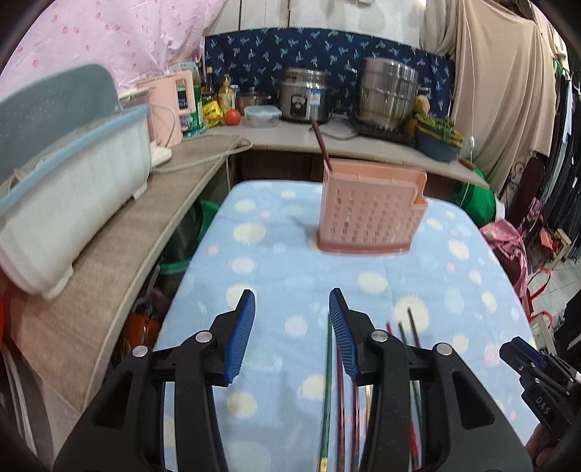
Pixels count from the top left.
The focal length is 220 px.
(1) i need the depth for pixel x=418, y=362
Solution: 2.5 inches
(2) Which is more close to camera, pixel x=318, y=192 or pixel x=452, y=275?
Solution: pixel x=452, y=275
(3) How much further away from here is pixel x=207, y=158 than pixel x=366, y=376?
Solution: 17.6 inches
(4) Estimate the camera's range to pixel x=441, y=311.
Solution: 11.3 inches
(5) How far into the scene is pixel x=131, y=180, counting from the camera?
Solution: 13.0 inches
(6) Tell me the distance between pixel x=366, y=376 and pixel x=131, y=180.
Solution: 17.5 inches
